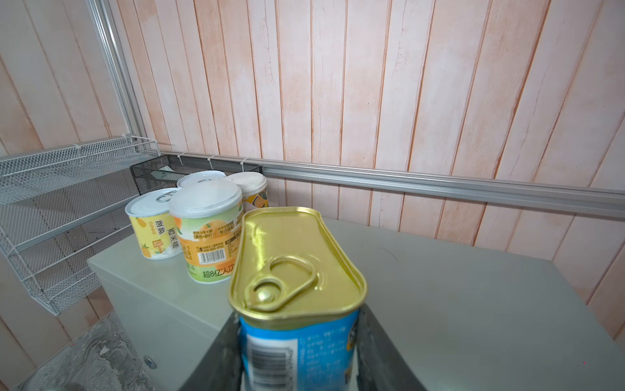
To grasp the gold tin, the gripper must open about 51 millimeters.
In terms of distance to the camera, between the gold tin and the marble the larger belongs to the marble.
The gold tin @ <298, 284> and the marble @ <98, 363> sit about 722 millimeters from each other.
